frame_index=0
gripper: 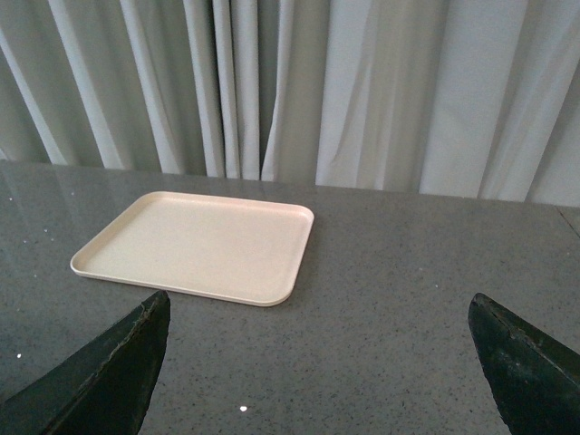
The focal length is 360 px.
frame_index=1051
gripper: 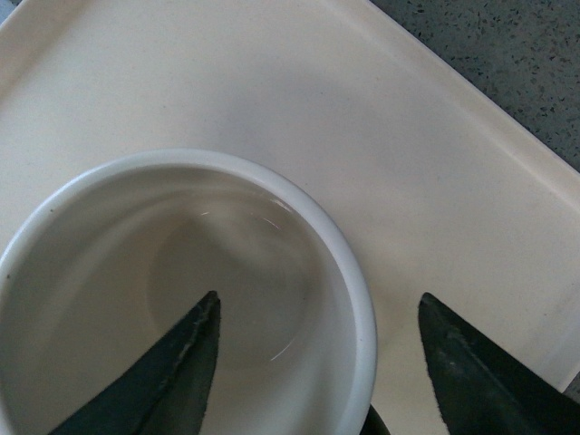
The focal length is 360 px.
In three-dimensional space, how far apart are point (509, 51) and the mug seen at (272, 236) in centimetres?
The 3D distance between point (509, 51) and the mug seen at (272, 236) comes to 15.4 cm.

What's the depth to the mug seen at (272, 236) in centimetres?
The distance from the camera to the mug seen at (272, 236) is 17.1 cm.

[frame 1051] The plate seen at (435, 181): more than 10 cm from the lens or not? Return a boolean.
true

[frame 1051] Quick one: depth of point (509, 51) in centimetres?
Seen from the camera, point (509, 51) lies at a depth of 18.4 cm.

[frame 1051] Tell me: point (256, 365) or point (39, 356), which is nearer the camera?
Between point (256, 365) and point (39, 356), the one closer to the camera is point (39, 356).

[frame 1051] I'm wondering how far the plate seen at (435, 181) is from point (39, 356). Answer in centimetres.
The actual distance between point (39, 356) and the plate seen at (435, 181) is close to 17.0 cm.

